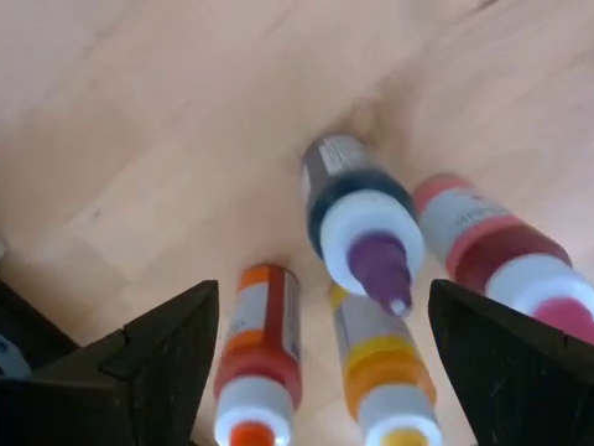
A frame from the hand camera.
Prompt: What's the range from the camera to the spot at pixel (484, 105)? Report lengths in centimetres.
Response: 19.3

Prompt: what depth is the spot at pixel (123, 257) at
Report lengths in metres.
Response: 0.217

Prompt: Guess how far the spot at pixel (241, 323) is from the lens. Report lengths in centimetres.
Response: 17.0

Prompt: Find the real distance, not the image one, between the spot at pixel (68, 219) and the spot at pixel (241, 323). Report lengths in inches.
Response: 4.5

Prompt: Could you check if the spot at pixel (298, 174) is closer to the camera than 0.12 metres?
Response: no

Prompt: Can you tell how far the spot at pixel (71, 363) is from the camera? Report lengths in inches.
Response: 2.3

